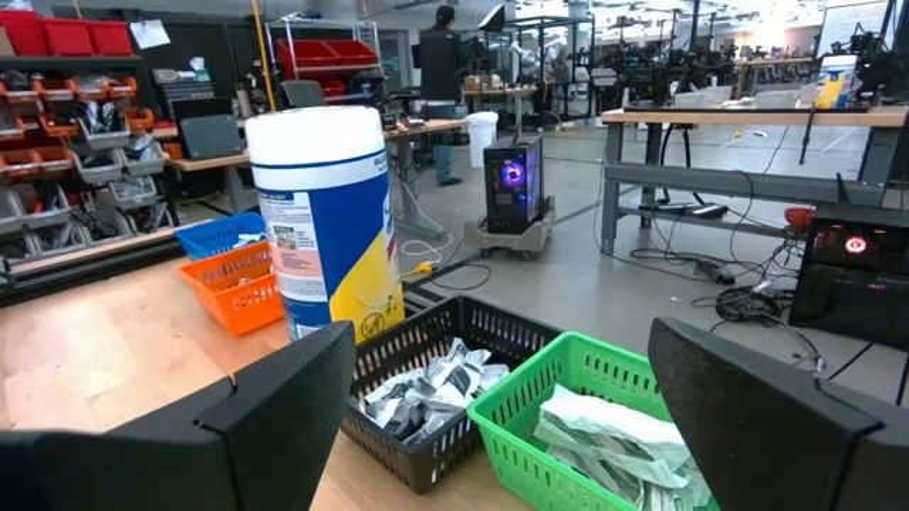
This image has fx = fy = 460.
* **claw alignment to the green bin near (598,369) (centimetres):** right by 8.6, down by 12.7
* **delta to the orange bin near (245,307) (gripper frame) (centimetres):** left by 21.7, down by 14.6, forward by 30.3
